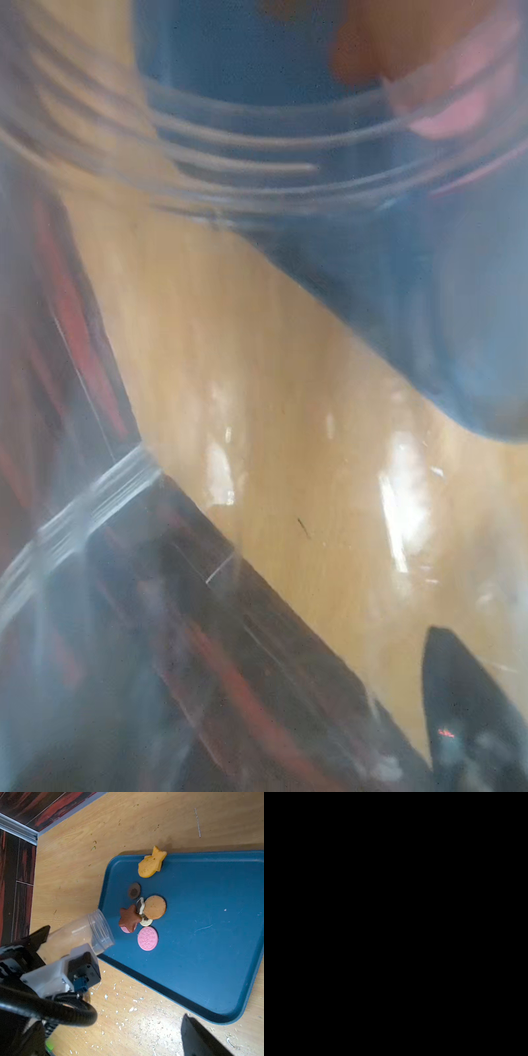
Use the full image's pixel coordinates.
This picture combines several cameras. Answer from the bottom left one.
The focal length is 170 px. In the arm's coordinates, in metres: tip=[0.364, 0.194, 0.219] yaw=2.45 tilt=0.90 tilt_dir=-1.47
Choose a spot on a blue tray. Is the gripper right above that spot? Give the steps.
Blue tray: at (218, 939)
Spot straight below the gripper: (205, 983)
Error right in the image ≈ 0.021 m
Error up in the image ≈ 0.060 m
Image right, in the arm's axes = (cos(yaw), sin(yaw)) = (cos(2.45), sin(2.45)) = (-0.770, 0.638)
Image up, in the arm's axes = (-sin(yaw), cos(yaw)) = (-0.638, -0.770)
Move = error right * image right + error up * image up = 0.021 * (-0.770, 0.638) + 0.060 * (-0.638, -0.770) = (-0.054, -0.033) m
Target = tip + move = (0.364, 0.194) + (-0.054, -0.033) = (0.310, 0.161) m
Distance to move = sqrt((-0.054)^2 + (-0.033)^2) = 0.063 m
Lined up (within 0.02 m)? 0.063 >= 0.02, so no
